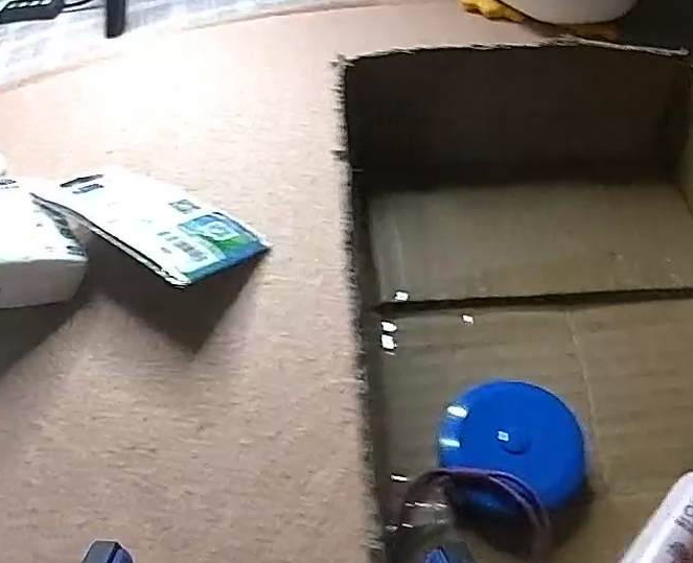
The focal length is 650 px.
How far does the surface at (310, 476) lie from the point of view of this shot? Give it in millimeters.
217 millimeters
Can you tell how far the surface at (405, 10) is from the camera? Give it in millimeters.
403 millimeters
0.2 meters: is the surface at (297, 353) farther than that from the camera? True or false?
true
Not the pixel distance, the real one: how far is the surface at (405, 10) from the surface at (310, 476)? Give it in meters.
0.315 meters
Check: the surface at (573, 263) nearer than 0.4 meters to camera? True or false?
true
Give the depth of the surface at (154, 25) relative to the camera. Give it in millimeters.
428 millimeters
